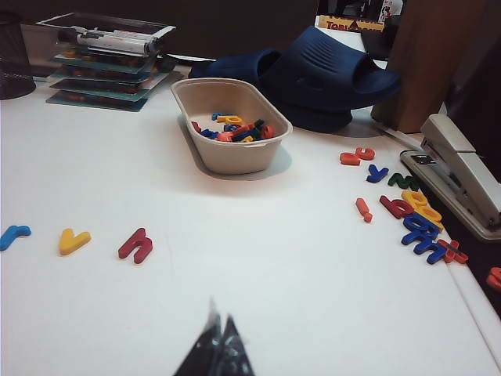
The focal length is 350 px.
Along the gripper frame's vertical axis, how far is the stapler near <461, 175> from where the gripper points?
down: 9.9cm
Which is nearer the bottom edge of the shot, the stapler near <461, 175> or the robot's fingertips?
the robot's fingertips
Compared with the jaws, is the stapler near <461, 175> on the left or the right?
right
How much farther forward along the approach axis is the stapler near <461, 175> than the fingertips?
26.0cm
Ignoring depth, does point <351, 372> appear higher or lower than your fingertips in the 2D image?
lower
